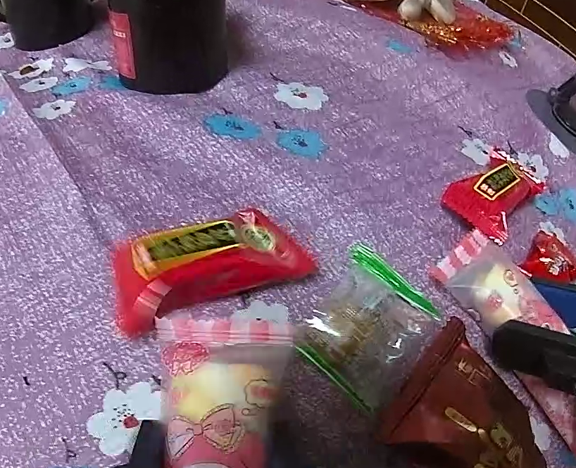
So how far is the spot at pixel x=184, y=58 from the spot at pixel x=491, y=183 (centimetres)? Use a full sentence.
The distance from the spot at pixel x=184, y=58 to the spot at pixel x=491, y=183 is 15 centimeters.

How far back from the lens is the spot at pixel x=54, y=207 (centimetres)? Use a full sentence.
From the lens, the spot at pixel x=54, y=207 is about 15 centimeters away.

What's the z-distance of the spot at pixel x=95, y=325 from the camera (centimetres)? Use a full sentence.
The range from the camera to the spot at pixel x=95, y=325 is 13 centimeters.

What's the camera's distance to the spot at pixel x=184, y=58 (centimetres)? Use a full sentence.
The distance from the camera to the spot at pixel x=184, y=58 comes out to 19 centimeters.

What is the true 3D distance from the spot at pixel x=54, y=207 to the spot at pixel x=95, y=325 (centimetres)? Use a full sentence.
The straight-line distance between the spot at pixel x=54, y=207 and the spot at pixel x=95, y=325 is 5 centimeters.

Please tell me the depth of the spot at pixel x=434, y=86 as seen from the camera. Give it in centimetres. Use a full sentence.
The distance from the camera to the spot at pixel x=434, y=86 is 24 centimeters.

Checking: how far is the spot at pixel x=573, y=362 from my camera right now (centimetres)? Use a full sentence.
The distance from the camera to the spot at pixel x=573, y=362 is 12 centimeters.

